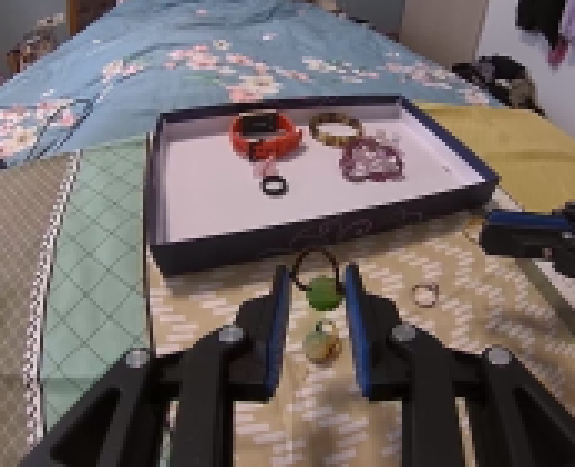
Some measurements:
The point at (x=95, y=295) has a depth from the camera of 184 millimetres.
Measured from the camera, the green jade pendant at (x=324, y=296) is 132 millimetres away.
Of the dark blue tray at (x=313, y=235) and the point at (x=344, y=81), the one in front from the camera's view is the dark blue tray at (x=313, y=235).
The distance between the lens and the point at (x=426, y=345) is 75 millimetres.
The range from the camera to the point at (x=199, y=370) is 72 millimetres.
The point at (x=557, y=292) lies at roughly 189 millimetres from the camera.
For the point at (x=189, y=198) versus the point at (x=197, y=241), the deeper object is the point at (x=189, y=198).
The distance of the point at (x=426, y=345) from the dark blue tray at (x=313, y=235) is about 141 millimetres.
